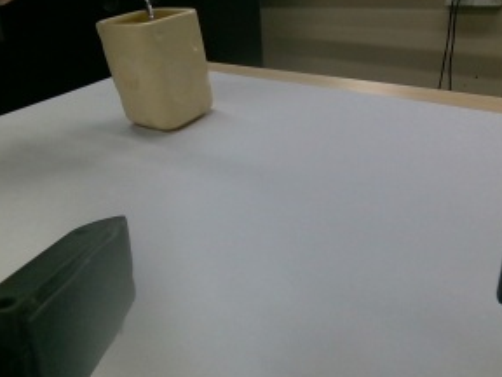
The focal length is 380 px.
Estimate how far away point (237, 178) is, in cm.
31.2
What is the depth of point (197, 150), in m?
0.36
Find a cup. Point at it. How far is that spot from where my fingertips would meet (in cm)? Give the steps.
Where the fingertips would meet: at (310, 225), depth ≈ 11.2 cm
Cup: at (154, 47), depth ≈ 35.4 cm
Forward = object depth - fingertip depth = 35.4 - 11.2 = 24.2 cm
Right of the fingertips ≈ -12.7 cm
Down from the fingertips ≈ -15.2 cm
Distance = √(forward² + right² + down²) = √(24.2² + (-12.7)² + (-15.2)²) = 31.3 cm
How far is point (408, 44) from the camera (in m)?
1.37
